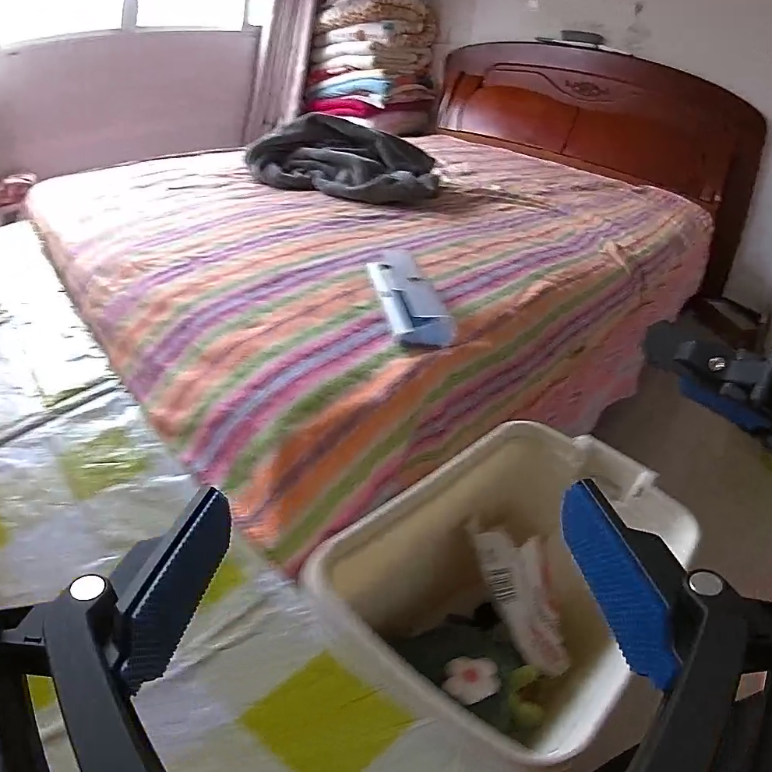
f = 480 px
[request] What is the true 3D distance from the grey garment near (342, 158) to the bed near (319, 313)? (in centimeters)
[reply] 57.8
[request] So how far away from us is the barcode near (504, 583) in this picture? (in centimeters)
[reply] 31.3
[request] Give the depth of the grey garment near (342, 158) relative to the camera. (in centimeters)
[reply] 91.0
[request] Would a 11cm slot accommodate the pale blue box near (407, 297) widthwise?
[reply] yes
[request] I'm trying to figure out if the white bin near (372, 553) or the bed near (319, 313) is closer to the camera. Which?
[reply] white bin
